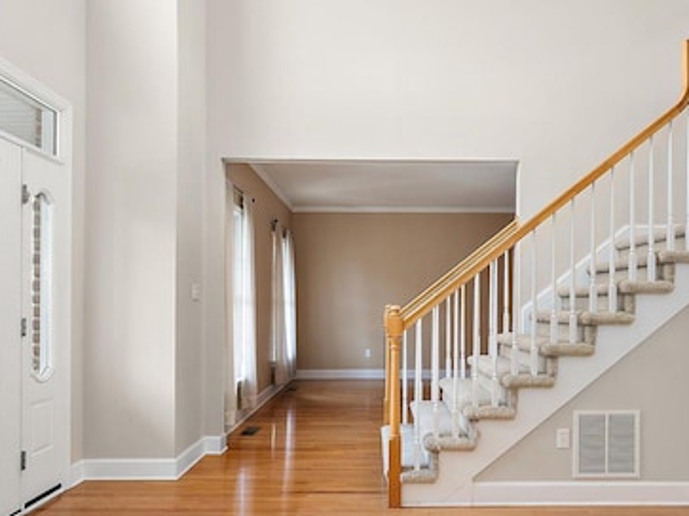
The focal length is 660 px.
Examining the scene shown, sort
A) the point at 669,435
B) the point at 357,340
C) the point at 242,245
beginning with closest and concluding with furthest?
the point at 669,435, the point at 242,245, the point at 357,340

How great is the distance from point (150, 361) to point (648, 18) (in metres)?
4.46

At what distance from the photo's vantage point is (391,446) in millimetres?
3770

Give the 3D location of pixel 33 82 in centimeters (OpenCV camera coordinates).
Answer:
(-177, -99, 396)

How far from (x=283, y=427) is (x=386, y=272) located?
4.37 meters

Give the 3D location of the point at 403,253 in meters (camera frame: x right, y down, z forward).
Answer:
(0.92, -0.06, 10.17)

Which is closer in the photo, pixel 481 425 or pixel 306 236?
pixel 481 425

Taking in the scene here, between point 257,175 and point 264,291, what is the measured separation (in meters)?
1.40

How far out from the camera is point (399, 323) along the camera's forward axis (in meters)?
3.78

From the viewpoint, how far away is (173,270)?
456cm

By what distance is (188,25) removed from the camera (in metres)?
4.89

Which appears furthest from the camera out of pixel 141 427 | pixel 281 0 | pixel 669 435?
pixel 281 0

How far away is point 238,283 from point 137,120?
226 centimetres

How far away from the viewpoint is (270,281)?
27.1ft

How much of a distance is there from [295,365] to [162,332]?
5.69 meters

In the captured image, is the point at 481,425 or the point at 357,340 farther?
the point at 357,340

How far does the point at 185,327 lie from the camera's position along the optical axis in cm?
475

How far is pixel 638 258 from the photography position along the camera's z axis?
3866mm

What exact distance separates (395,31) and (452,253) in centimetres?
532

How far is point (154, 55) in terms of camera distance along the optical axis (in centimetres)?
466

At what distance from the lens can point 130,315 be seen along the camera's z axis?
4526 millimetres

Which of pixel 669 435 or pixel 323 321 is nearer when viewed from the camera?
pixel 669 435

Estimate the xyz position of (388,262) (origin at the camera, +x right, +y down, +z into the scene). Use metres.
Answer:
(0.69, 0.08, 10.19)
